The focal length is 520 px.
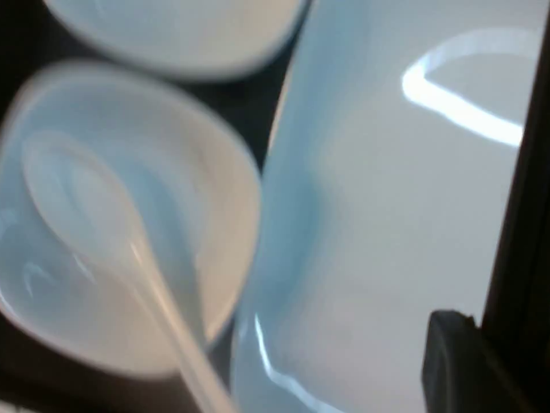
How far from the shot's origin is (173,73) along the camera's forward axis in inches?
10.02

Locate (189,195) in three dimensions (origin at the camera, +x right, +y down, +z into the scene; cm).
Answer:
(-4.5, -0.6, 27.6)

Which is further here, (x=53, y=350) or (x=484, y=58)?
(x=53, y=350)

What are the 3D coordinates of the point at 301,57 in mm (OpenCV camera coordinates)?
(13, -71, 250)

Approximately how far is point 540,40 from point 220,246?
189 millimetres

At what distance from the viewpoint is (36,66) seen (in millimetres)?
271

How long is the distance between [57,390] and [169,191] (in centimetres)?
13.0

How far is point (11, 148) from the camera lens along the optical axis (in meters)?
0.250

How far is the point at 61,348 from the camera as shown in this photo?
0.276m

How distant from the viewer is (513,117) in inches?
10.30

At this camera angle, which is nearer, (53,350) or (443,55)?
(443,55)

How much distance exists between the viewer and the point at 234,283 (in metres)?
0.269

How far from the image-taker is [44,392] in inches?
11.62

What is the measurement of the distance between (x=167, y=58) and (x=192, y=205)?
2.94 inches

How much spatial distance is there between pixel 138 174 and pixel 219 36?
80mm

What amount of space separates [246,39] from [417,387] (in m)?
0.205

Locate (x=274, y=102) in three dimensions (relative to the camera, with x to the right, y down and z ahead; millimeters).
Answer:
(0, -53, 267)

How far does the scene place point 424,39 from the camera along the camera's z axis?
253 millimetres

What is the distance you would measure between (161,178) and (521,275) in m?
0.209

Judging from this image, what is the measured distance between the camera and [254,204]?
10.57 inches
